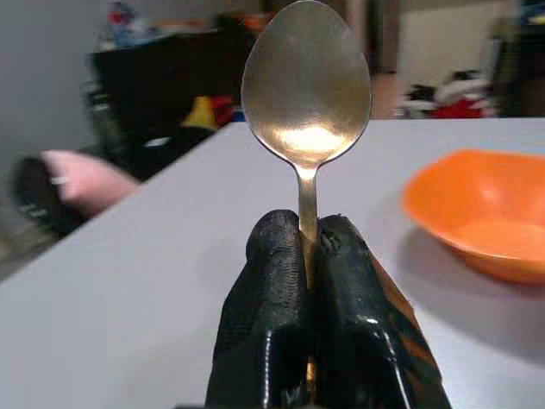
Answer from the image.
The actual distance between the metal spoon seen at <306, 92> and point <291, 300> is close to 74 millimeters.
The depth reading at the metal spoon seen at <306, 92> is 114 millimeters.
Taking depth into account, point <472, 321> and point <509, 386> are 51 millimeters apart.
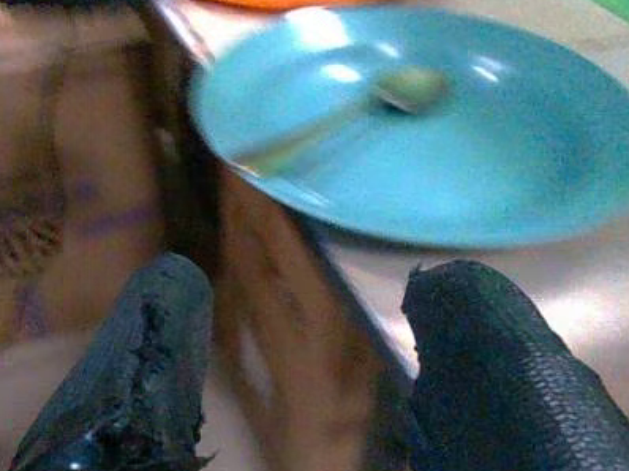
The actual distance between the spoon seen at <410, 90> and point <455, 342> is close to 294 millimeters.
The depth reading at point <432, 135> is 355 millimeters.
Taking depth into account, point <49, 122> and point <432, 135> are 623 millimeters apart.
